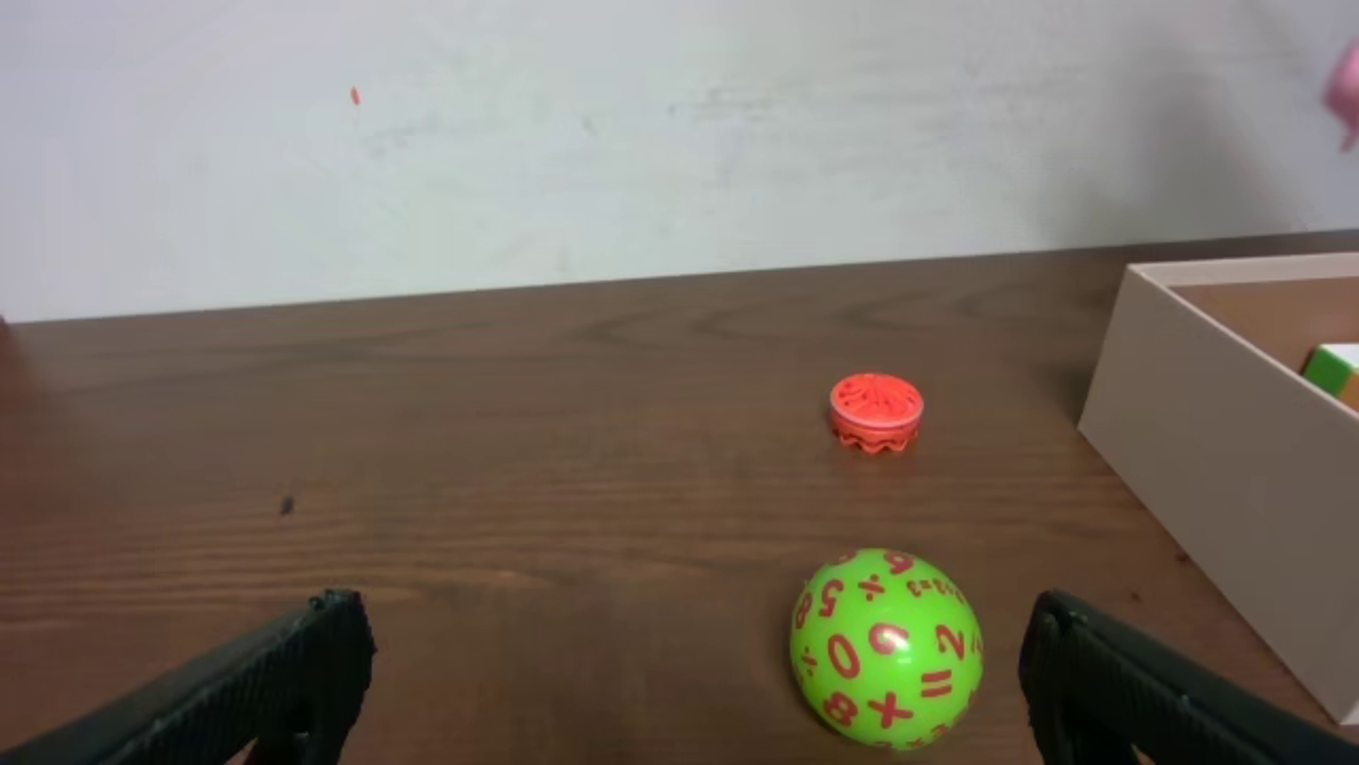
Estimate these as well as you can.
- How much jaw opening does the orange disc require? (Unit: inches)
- 1.9 inches
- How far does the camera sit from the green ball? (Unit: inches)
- 8.4 inches
